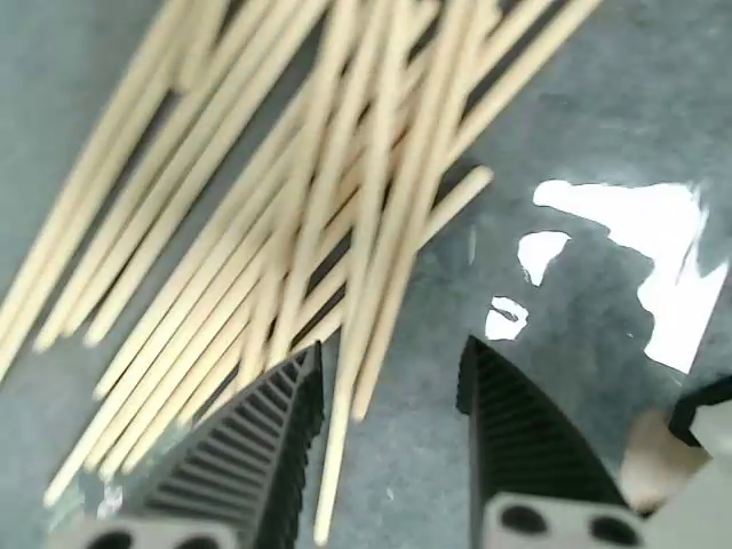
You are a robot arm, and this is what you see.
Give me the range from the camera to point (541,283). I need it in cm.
15.9
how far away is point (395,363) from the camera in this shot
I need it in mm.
175
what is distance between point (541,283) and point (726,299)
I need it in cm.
5.4
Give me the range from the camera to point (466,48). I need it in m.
0.132
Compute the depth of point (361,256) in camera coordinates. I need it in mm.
155
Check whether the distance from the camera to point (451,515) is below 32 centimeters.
yes
